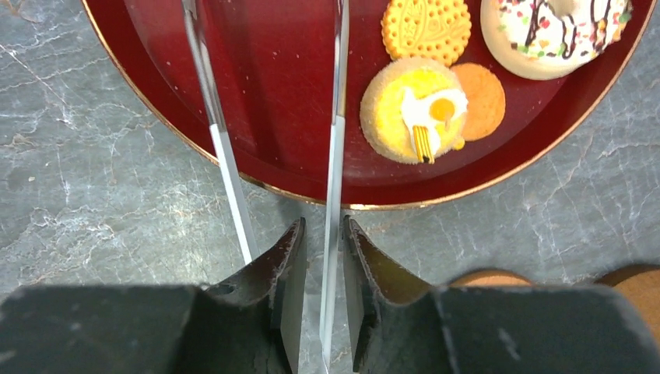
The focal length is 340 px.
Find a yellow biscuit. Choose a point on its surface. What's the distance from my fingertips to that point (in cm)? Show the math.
Where the fingertips would meet: at (324, 226), depth ~ 15.0 cm
Yellow biscuit: at (427, 25), depth ~ 17.8 cm
Ahead = object depth - fingertip depth = 17.8 - 15.0 = 2.8 cm
Right of the fingertips ~ 5.4 cm
Down from the fingertips ~ -10.3 cm
Total distance = sqrt(ahead**2 + right**2 + down**2) = sqrt(2.8**2 + 5.4**2 + (-10.3)**2) = 12.0 cm
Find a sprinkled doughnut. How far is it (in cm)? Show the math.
Pixel: (546, 37)
Edge pixels: (485, 40), (618, 40)
Span in pixels = 618 - 485 = 133 px
Physical span ~ 6.4 cm
Distance = focal length * physical span / span in pixels = 340 * 6.4 / 133 = 16.4 cm
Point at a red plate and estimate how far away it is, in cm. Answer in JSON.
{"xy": [271, 42], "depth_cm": 18.6}
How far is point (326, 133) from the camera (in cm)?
19.1
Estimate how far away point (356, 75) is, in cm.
18.9
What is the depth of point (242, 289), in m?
0.074
